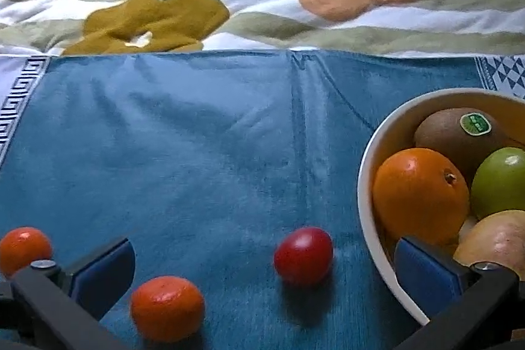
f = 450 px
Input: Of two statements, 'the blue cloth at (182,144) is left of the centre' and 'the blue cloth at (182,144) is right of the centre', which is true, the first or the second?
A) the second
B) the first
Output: B
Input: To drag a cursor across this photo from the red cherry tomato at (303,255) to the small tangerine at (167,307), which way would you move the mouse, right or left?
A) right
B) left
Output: B
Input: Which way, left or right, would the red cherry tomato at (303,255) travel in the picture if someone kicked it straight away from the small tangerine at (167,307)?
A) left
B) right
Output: B
